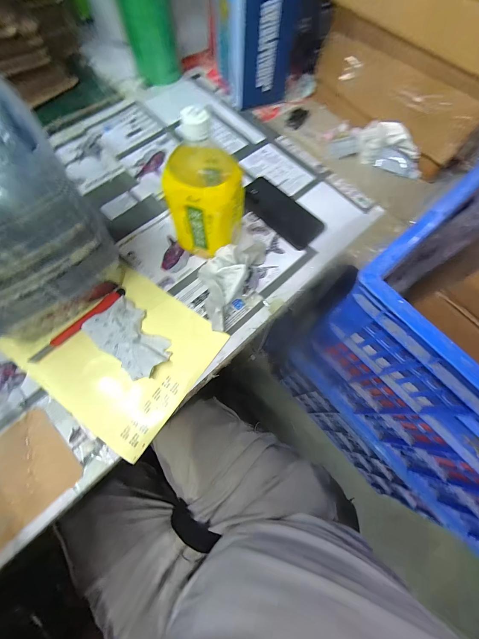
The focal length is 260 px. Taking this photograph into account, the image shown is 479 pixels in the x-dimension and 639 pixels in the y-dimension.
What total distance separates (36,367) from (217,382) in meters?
0.853

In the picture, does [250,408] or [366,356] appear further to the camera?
[250,408]

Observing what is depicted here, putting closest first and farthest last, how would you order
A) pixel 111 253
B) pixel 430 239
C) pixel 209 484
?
1. pixel 111 253
2. pixel 209 484
3. pixel 430 239

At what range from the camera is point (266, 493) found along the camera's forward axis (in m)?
0.431

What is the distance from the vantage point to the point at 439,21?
15.01 inches

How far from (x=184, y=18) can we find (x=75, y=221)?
2.738ft

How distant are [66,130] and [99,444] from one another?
593 millimetres

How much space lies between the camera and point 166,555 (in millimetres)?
420

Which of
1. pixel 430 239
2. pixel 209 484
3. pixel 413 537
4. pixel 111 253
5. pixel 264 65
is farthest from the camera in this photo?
pixel 413 537

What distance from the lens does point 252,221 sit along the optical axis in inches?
18.41

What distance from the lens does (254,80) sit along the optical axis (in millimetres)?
524

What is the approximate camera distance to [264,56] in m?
0.496

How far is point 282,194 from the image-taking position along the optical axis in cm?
48.7

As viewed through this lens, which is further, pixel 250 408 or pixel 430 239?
pixel 250 408

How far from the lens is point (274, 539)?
328 mm

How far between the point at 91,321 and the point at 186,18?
89.3 cm

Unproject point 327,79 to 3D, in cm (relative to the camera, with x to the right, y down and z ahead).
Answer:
(18.6, -50.9, 55.0)

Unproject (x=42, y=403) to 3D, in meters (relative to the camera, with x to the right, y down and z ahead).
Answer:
(-0.268, 0.113, 0.352)

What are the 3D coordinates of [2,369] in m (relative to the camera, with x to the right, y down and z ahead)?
(-0.329, 0.069, 0.360)

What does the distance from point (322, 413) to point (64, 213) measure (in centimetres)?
90.2

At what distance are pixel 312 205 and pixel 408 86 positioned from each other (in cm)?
26.9

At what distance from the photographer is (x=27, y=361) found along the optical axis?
1.205ft

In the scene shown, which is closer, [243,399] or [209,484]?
[209,484]
